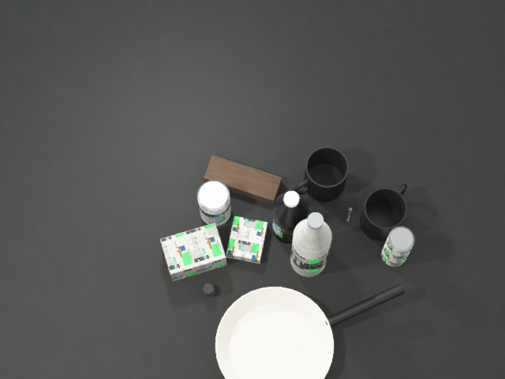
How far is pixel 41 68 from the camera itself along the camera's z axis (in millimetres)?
2414

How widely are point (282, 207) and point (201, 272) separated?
25.5cm

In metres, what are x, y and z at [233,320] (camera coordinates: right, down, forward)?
(-0.040, 0.270, 2.219)

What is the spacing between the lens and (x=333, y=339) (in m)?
2.224

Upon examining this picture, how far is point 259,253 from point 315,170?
0.229 metres

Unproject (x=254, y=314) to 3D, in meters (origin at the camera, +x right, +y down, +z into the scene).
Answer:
(0.004, 0.260, 2.237)

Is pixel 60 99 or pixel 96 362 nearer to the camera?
pixel 96 362

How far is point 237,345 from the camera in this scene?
7.275ft

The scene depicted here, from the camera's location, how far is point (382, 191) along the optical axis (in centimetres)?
223.4

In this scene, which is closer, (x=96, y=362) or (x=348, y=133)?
(x=96, y=362)

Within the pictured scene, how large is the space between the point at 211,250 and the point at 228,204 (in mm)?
102

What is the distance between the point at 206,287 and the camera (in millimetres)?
2225

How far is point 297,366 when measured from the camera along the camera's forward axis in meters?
2.203

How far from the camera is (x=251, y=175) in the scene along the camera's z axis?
7.545 ft

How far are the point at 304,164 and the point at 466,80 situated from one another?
1.361ft

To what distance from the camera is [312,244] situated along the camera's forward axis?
6.765 ft
